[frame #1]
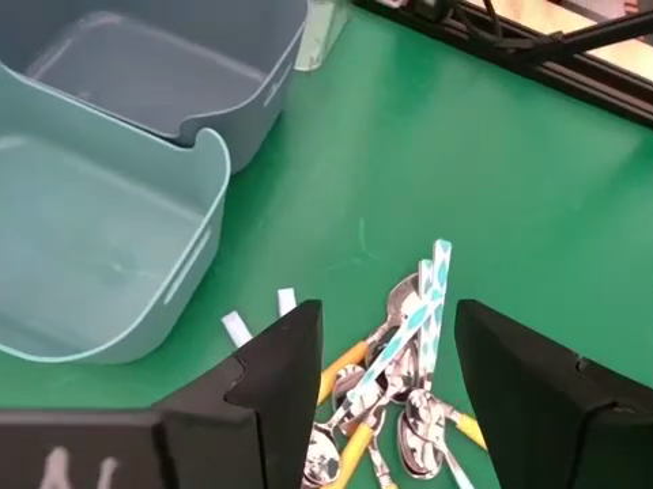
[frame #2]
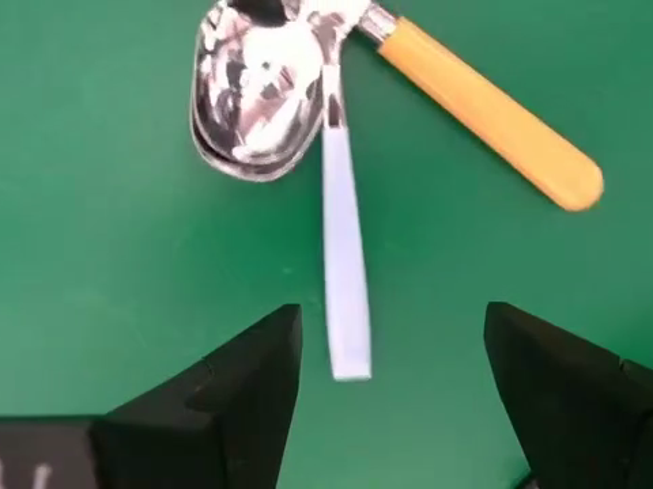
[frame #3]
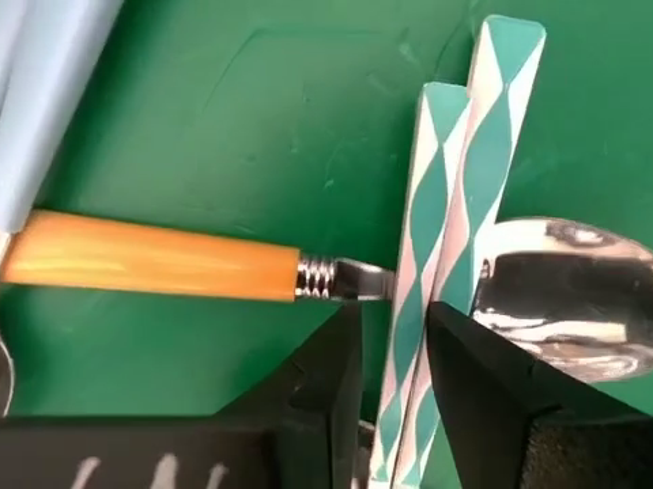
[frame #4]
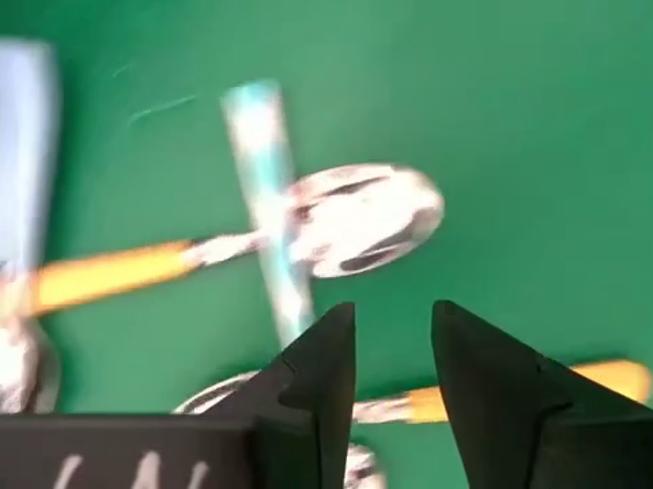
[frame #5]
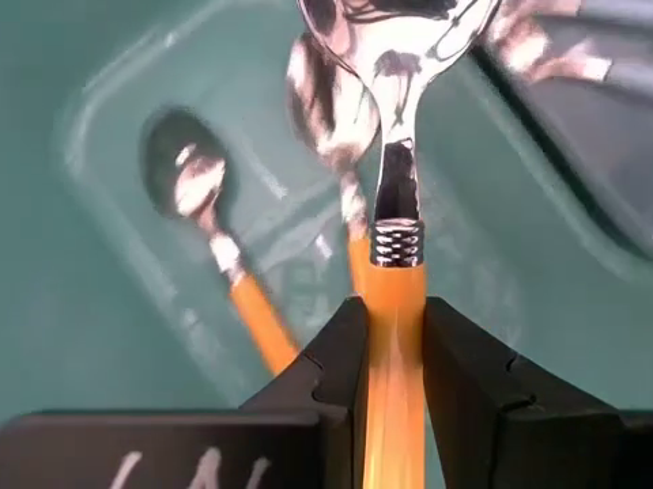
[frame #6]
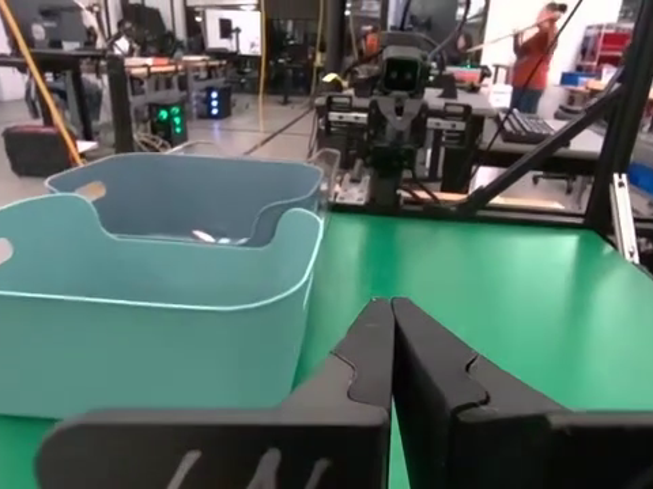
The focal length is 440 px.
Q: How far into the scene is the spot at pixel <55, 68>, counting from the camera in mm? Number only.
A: 3294
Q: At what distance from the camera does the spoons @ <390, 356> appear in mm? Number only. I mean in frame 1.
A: 359
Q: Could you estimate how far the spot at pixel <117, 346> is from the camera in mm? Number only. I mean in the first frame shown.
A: 260
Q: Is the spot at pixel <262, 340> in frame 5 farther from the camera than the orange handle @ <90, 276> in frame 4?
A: Yes
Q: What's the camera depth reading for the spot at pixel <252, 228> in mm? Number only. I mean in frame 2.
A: 153
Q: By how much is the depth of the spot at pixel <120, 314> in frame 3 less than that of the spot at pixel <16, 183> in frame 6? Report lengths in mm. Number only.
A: 3219
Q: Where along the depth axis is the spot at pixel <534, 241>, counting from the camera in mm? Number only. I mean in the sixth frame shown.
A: 707
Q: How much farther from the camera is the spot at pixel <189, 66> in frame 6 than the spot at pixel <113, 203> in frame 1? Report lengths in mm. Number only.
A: 3859
